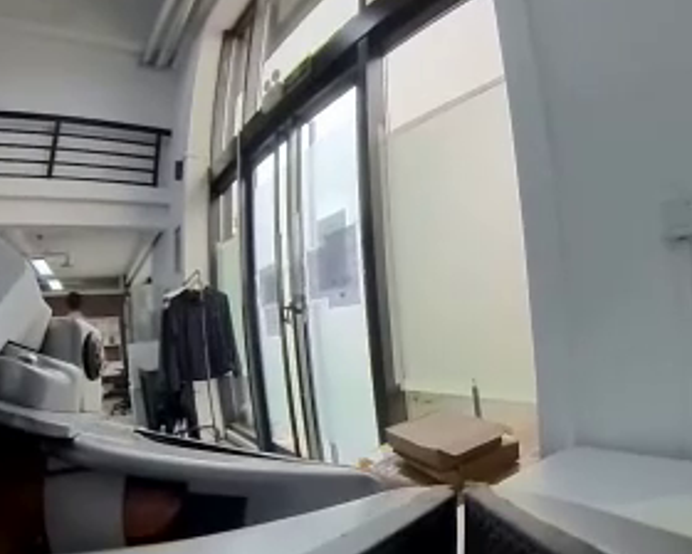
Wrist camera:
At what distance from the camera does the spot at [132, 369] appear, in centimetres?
about 408 cm
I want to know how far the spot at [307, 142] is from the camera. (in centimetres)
about 247 cm
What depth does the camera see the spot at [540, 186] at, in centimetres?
about 80 cm
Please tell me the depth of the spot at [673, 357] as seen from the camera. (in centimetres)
about 54 cm
